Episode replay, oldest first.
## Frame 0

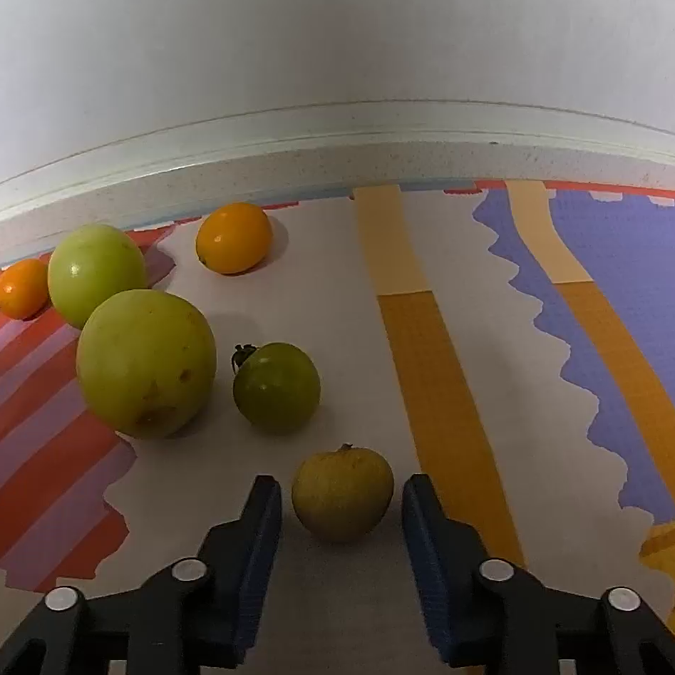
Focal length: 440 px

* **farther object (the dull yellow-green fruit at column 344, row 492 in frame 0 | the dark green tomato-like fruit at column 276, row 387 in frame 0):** dark green tomato-like fruit
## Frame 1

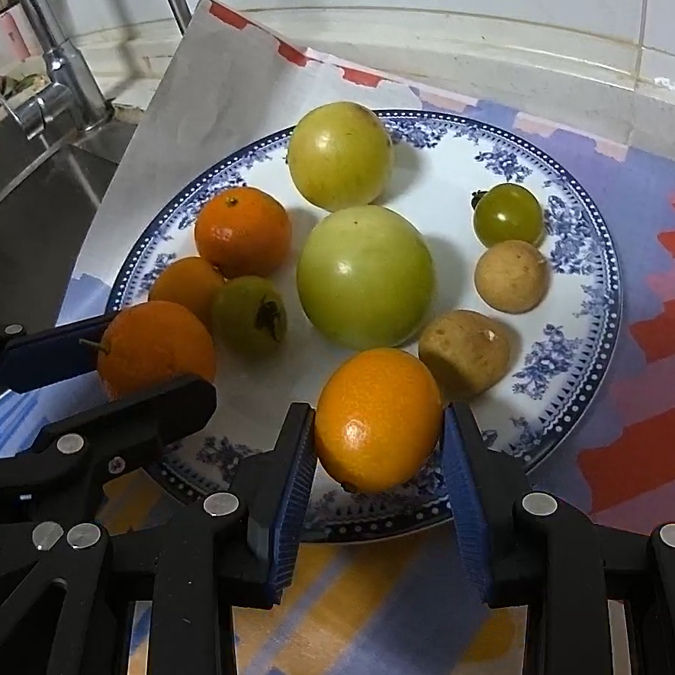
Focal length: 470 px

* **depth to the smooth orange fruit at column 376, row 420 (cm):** 10.5
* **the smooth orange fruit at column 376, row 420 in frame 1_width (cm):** 3.1
